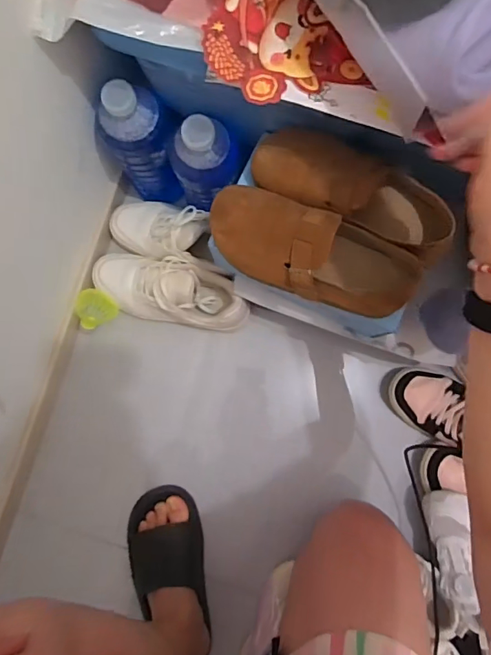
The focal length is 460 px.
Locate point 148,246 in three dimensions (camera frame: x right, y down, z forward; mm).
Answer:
(-158, -133, 748)

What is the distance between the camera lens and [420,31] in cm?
32.3

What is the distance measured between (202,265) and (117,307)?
0.168 meters

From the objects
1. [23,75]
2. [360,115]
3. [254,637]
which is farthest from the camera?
[254,637]

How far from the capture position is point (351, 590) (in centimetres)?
56.6

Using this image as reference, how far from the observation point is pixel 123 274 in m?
0.750

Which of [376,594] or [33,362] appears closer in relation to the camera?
[376,594]

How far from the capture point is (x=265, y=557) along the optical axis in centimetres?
74.9

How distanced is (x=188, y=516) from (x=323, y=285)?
44.8cm

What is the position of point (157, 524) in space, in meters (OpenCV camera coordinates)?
(-0.142, 0.320, 0.739)

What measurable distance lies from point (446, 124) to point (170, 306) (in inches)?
18.70

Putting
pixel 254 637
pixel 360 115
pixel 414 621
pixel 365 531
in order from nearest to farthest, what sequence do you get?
1. pixel 360 115
2. pixel 414 621
3. pixel 365 531
4. pixel 254 637

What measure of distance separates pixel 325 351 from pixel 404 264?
715mm

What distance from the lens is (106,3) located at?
44.3 cm

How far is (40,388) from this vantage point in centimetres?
71.5

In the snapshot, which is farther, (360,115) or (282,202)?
(282,202)

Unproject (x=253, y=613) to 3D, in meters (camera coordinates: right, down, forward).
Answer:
(0.013, 0.454, 0.723)

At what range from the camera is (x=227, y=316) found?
28.00 inches

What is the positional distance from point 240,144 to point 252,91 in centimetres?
17.0

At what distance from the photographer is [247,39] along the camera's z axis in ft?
1.408

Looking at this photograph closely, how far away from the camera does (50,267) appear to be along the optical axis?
2.092 ft

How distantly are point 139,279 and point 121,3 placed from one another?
0.375 metres
